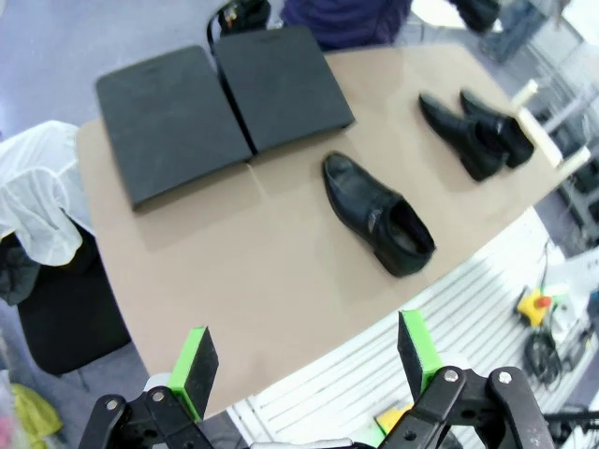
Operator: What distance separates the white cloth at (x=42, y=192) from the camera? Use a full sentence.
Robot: The distance between the lens and the white cloth at (x=42, y=192) is 73.7 centimeters.
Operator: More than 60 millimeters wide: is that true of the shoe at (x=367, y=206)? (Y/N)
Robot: Y
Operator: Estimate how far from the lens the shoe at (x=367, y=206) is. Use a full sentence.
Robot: Relative to the camera, the shoe at (x=367, y=206) sits at a depth of 56.7 centimeters.
